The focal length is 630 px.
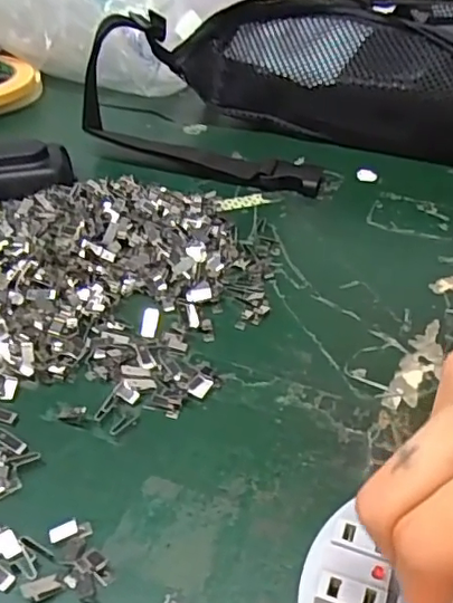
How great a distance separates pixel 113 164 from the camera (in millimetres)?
468

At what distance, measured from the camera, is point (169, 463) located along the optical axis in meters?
0.253

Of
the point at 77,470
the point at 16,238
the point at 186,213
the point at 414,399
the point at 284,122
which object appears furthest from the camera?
the point at 284,122

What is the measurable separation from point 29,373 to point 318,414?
0.133m

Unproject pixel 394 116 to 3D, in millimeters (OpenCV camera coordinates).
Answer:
(119, -130, 444)

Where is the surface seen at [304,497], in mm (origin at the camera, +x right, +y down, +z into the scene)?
(30, 76, 240)

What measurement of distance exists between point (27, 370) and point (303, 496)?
0.457 ft

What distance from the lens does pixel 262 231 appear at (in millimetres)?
384

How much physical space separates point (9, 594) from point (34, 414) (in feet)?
0.265

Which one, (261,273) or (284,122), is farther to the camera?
(284,122)

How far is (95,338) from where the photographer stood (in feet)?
1.001

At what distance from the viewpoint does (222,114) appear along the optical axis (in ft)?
1.652

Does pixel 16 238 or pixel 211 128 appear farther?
pixel 211 128

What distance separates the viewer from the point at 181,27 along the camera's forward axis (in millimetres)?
567

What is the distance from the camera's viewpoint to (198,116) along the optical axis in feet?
1.683

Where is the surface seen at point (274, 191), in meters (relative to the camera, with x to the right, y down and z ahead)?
(0.033, -0.073, 0.423)

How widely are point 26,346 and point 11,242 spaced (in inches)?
2.63

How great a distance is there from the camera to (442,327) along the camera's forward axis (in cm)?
31.9

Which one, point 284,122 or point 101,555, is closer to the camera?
point 101,555

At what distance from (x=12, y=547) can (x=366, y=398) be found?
15.6 cm

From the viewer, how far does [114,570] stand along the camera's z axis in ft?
0.716

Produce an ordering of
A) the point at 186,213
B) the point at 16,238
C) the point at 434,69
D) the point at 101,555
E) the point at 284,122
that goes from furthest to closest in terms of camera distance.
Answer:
the point at 284,122 → the point at 434,69 → the point at 186,213 → the point at 16,238 → the point at 101,555

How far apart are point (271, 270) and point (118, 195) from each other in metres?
0.106
